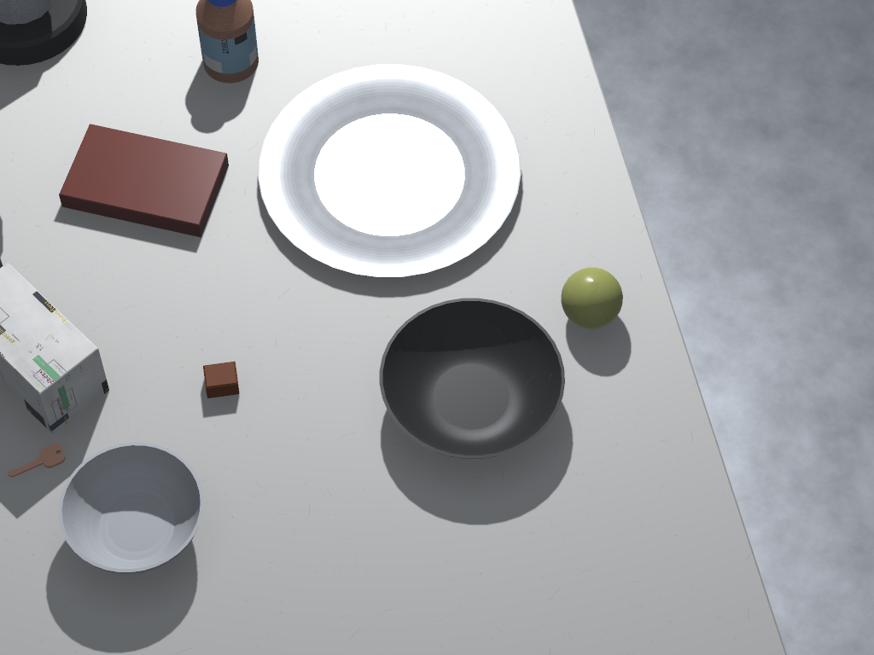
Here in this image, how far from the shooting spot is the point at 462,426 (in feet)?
5.907

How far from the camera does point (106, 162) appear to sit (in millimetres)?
1928

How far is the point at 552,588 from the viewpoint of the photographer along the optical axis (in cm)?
172.3

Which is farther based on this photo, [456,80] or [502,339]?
[456,80]

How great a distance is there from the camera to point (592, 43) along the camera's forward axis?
9.321 ft

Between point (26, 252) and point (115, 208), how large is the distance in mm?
93

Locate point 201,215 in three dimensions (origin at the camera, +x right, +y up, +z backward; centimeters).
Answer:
(-22.3, 10.6, -189.6)

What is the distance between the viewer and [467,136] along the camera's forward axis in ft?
6.444

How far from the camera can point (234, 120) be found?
1982 mm

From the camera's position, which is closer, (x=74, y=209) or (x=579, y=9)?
(x=74, y=209)

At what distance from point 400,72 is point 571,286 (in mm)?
319

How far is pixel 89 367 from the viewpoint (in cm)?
176.7

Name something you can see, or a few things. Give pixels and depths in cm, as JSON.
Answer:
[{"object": "plate", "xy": [389, 170], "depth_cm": 194.7}, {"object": "bowl", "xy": [472, 378], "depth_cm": 182.6}]

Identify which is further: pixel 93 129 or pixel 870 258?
pixel 870 258

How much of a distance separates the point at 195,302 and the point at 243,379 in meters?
0.096

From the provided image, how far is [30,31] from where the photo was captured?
6.545ft

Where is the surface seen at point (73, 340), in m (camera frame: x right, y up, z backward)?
(-0.319, -0.012, -1.761)

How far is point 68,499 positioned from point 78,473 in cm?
2.3
